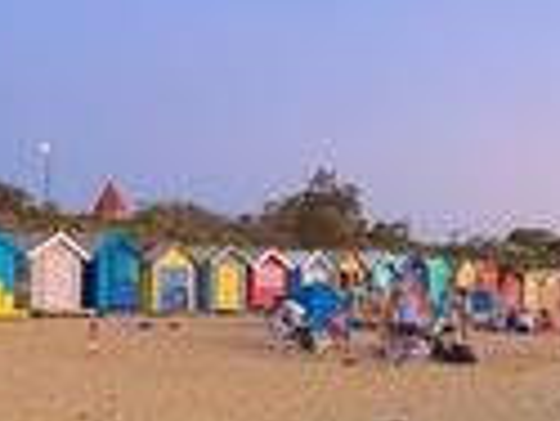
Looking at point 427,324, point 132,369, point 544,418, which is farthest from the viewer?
point 427,324

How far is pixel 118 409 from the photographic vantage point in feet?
60.0

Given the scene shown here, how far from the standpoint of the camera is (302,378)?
2382 cm

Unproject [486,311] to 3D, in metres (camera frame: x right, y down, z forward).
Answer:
(3.86, 1.92, 46.71)

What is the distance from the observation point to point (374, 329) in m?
33.7

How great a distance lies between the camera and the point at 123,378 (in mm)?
22778

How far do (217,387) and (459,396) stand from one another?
2.14m

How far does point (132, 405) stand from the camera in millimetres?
18879

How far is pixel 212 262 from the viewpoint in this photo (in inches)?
1853

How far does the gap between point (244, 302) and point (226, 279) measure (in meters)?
0.80

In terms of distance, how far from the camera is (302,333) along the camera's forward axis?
30819 millimetres

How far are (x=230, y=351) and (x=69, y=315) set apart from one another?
1274 cm

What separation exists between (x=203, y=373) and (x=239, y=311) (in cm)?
2337

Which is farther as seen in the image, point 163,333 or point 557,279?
point 557,279

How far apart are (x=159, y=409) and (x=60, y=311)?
24.3 metres

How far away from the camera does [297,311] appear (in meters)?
31.9

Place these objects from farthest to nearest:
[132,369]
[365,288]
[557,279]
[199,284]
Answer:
1. [557,279]
2. [199,284]
3. [365,288]
4. [132,369]

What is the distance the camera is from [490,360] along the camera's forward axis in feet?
99.4

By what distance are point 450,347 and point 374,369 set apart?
3101 millimetres

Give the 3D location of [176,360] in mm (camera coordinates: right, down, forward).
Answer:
(-1134, 1658, 26692)

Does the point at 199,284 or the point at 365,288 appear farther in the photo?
the point at 199,284

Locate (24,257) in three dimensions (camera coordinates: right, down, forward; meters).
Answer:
(-4.39, 0.81, 41.45)

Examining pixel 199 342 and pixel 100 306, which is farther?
pixel 100 306
